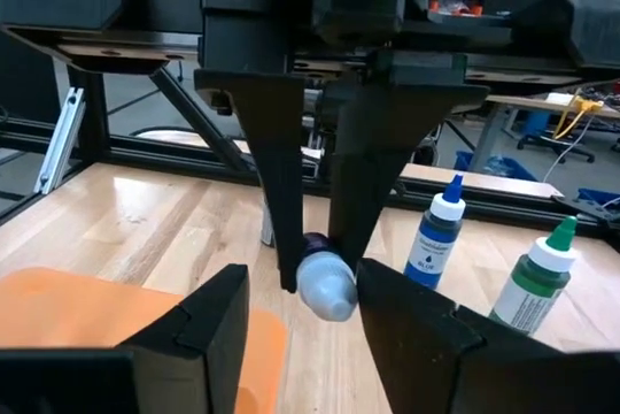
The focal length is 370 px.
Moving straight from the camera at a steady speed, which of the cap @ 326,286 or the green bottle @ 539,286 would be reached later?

The green bottle

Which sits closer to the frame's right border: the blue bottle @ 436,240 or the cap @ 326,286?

The blue bottle

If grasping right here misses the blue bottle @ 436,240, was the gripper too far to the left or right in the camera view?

Left

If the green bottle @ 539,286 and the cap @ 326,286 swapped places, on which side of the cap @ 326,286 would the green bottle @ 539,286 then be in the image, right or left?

Left

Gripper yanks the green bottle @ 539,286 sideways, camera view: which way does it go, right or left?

Left

